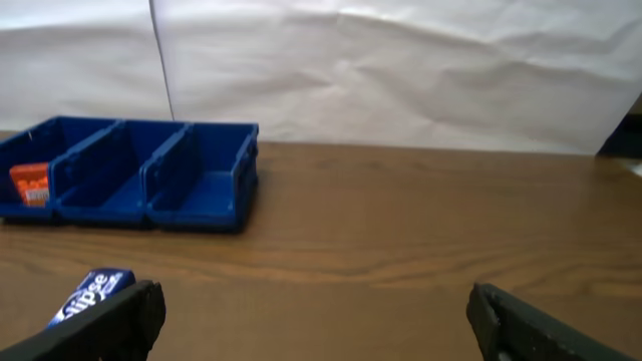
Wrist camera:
1. What is the distance between the camera and the blue mint pack? In centimetres, please. Roughly is fine. Just the number.
28
2. left or right of the gripper, the orange box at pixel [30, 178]?
left
3. side-to-side offset of the blue mint pack from fingertips
In centimetres, please. Roughly is fine. Just the number. Count left as positive.
19
4. How far ahead along the tool axis is the orange box from the TCP? In centimetres, please. Roughly is fine. Just the number.
25
